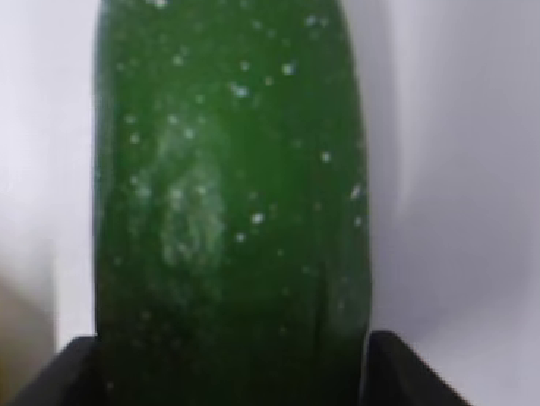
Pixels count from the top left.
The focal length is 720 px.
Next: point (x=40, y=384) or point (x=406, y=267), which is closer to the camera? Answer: point (x=40, y=384)
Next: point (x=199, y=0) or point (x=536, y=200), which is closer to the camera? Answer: point (x=199, y=0)
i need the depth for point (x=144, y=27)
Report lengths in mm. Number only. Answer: 90
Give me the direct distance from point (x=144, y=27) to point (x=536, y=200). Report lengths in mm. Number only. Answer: 73
